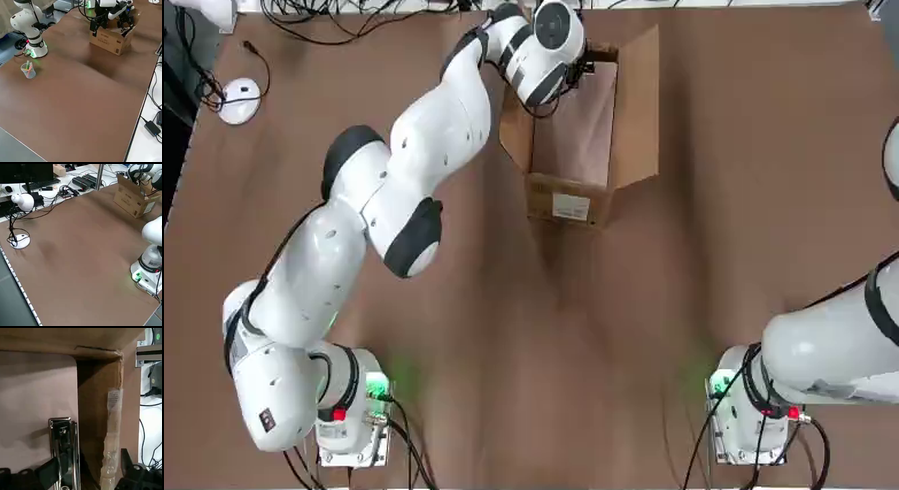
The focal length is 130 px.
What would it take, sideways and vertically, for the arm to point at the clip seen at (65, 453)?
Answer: 3.1 cm left and 0.6 cm up.
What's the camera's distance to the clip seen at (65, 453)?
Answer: 14.2 cm.
